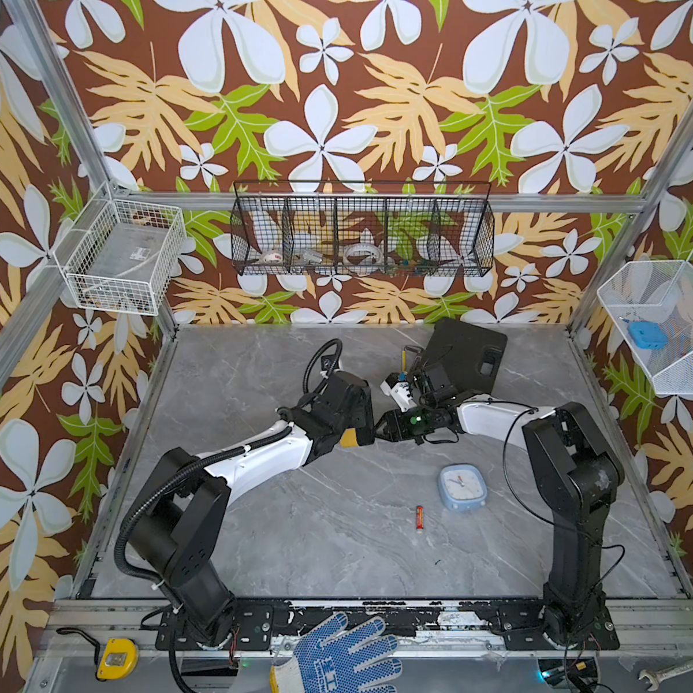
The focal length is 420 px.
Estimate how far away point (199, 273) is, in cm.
112.2
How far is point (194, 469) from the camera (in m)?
0.463
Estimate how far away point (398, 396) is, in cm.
92.4
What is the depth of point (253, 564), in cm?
83.3
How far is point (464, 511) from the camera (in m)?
0.882
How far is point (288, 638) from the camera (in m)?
0.748
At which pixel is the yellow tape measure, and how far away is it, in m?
(119, 658), 0.709 m
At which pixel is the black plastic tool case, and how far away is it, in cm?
(460, 356), 108.5 cm
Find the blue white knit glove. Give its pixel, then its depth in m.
(339, 655), 0.726 m
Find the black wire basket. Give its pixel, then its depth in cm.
(287, 228), 98.4 cm
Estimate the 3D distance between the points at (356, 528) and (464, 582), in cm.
23.1
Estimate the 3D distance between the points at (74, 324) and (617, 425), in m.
1.275
